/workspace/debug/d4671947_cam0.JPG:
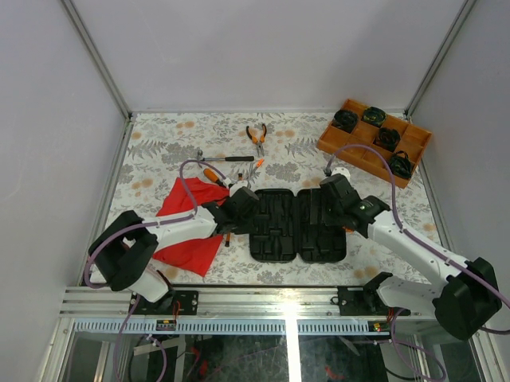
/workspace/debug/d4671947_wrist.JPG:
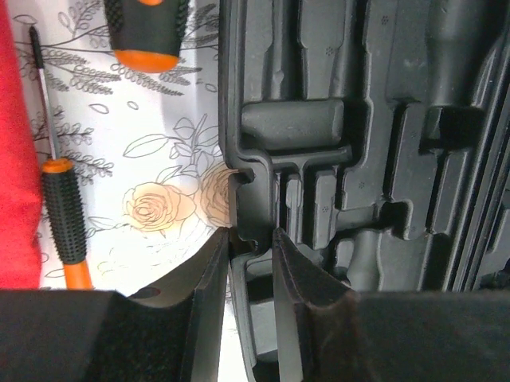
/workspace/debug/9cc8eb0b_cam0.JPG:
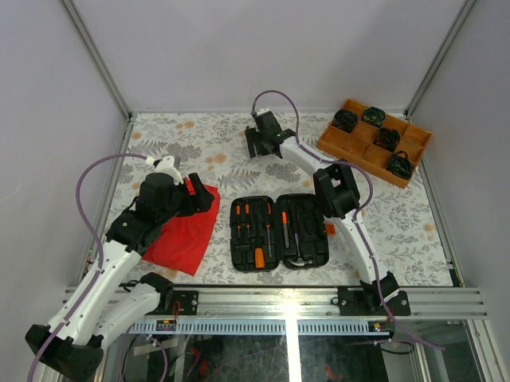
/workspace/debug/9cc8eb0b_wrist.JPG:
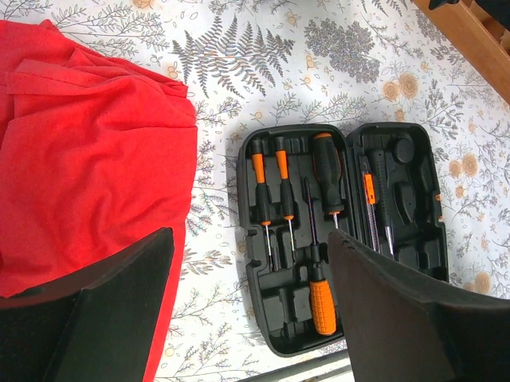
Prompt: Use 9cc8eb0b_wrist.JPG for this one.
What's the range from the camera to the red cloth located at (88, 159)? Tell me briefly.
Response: Looks like 26.1 cm.

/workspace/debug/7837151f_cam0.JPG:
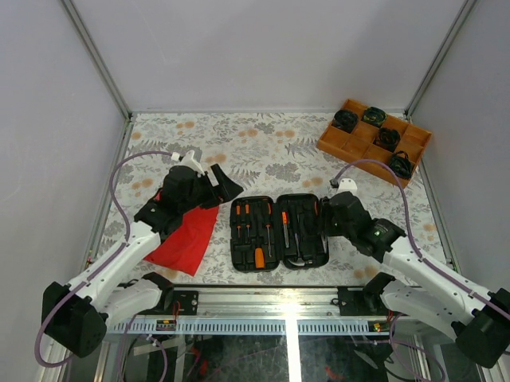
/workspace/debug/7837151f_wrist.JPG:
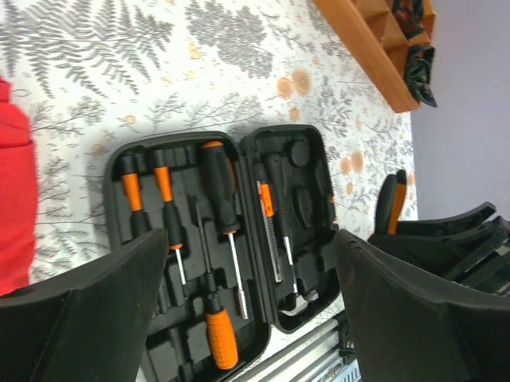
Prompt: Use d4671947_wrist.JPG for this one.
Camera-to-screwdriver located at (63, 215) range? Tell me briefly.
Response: That's 12.6 cm.

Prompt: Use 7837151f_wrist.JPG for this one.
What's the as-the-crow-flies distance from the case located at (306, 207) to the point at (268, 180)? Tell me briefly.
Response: Close to 7.9 cm.

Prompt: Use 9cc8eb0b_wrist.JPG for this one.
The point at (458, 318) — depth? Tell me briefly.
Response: Maybe 5.3 cm.

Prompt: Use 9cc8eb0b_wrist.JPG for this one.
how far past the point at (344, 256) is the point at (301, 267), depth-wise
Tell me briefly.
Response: The gap is 24.3 cm.

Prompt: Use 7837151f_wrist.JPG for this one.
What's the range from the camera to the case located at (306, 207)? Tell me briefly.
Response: Its depth is about 42.4 cm.

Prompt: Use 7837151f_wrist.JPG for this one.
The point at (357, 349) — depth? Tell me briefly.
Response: I'd say 11.6 cm.

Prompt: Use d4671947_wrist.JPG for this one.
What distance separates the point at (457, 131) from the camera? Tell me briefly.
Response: I'd say 17.2 cm.

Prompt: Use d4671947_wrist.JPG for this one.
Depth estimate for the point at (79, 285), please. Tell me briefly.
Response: It's 14.2 cm away.

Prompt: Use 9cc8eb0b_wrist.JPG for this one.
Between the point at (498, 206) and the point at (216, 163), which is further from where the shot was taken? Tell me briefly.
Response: The point at (498, 206) is the more distant one.

